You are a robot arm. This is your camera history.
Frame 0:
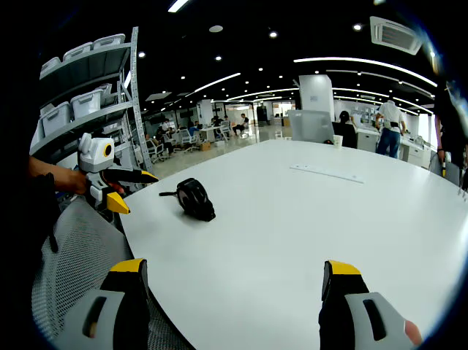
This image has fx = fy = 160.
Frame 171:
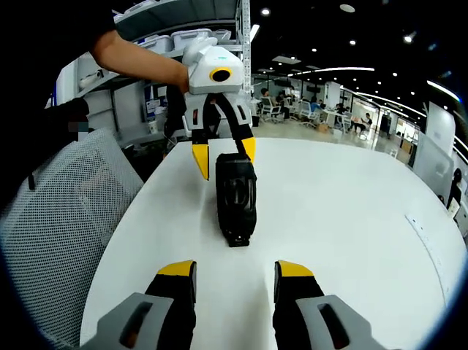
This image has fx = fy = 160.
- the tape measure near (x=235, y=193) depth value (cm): 17.0
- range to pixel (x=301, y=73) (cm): 398.1
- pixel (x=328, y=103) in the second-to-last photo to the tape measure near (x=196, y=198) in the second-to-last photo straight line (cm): 504.8
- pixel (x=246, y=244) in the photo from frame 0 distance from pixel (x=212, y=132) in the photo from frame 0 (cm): 512.0
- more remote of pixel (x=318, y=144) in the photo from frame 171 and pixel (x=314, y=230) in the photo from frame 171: pixel (x=318, y=144) in the photo from frame 171
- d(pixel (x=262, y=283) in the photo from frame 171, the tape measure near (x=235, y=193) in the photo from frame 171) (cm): 10.2
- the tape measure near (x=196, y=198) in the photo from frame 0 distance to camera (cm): 32.9
